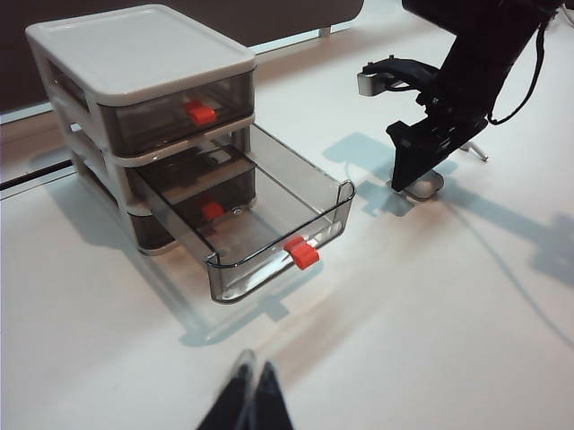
Could you tell me the side and height adjustment to line the gripper up with the lid, in centimetres? Spell it out. -> left twelve centimetres, up four centimetres
Still short of the lid after the jaws advance 40 centimetres straight ahead? Answer yes or no. -> no
